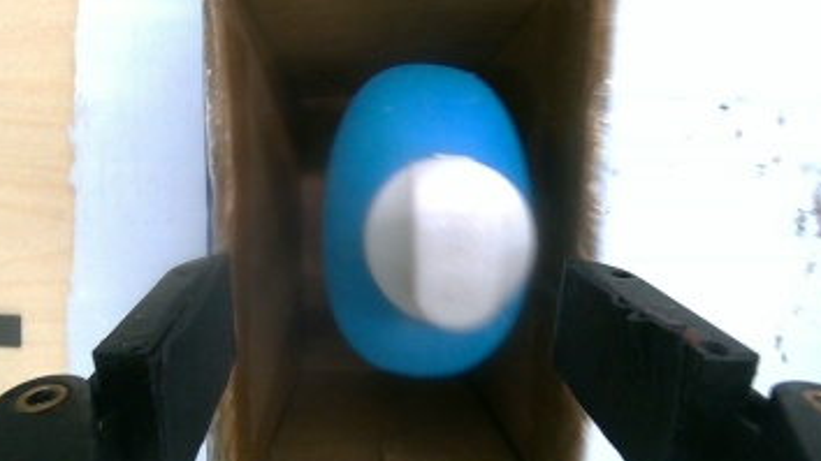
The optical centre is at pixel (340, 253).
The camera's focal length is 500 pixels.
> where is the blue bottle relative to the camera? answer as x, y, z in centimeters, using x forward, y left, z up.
(12.4, -0.8, 2.8)
